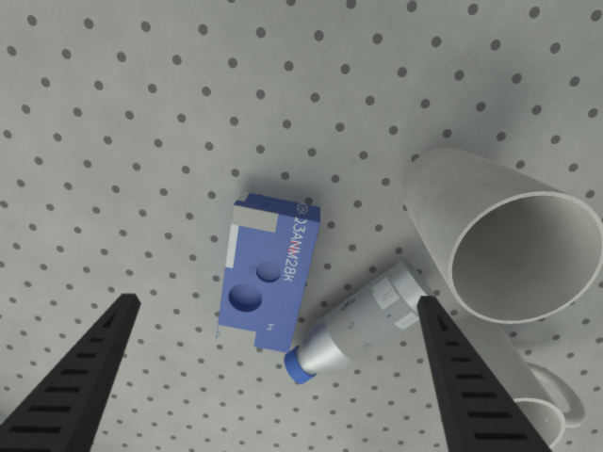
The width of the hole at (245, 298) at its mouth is 2.7 cm.
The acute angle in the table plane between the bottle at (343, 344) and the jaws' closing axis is 43°.
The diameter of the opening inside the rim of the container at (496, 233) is 6.5 cm.
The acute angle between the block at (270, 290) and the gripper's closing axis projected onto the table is 78°.
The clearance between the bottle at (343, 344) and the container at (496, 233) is 3.0 cm.
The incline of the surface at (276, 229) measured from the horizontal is 0°.
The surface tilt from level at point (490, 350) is 90°.
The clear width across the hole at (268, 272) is 1.9 cm.
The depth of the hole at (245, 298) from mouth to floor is 1.0 cm.
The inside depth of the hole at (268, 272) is 0.4 cm.
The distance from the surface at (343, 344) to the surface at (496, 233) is 13.9 cm.
